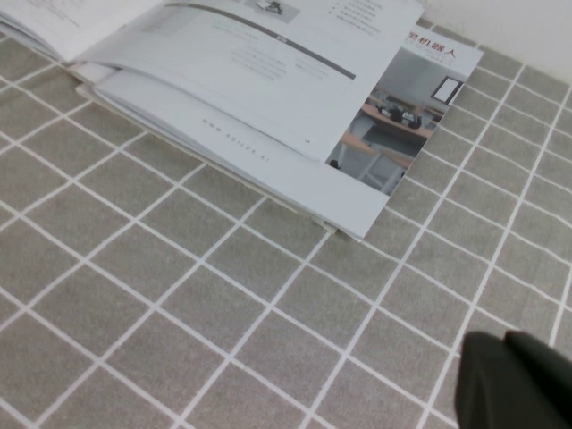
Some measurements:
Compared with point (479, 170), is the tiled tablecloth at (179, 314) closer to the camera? Yes
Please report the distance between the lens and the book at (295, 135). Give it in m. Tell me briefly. Its depth is about 0.38 meters.
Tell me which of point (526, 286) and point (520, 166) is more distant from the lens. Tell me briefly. I'd go with point (520, 166).
